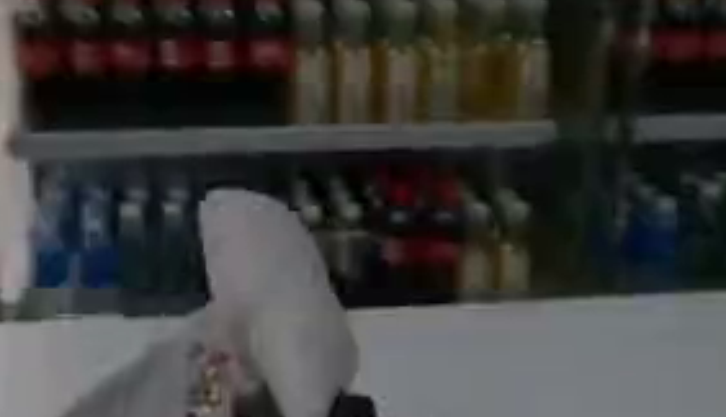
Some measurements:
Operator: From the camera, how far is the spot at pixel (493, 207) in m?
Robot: 1.54 meters
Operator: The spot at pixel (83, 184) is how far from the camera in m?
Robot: 1.51 meters
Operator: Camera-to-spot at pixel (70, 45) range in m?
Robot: 1.26 meters
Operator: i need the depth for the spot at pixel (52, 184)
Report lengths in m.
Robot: 1.51 meters
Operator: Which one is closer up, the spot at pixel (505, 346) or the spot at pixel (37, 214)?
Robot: the spot at pixel (505, 346)
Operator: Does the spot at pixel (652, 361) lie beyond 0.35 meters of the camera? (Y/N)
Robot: Y
